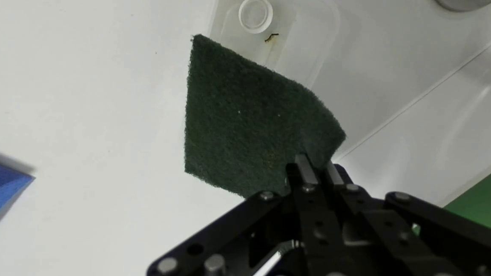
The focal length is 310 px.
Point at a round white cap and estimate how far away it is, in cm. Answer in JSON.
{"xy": [255, 14], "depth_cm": 30.2}
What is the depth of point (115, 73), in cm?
28.5
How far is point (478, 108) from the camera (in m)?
0.452
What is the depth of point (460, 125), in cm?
45.3
